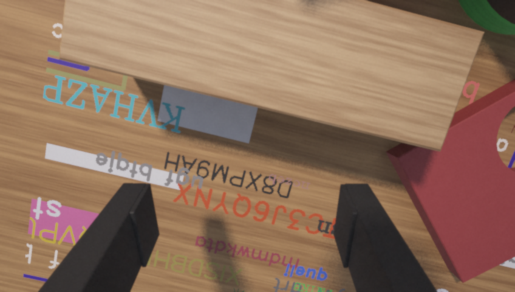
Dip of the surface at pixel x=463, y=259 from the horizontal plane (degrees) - 0 degrees
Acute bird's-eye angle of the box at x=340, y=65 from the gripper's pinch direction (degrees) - 13 degrees
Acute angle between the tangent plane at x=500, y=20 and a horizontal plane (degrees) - 89 degrees
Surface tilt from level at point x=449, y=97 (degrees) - 0 degrees
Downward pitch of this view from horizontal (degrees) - 78 degrees
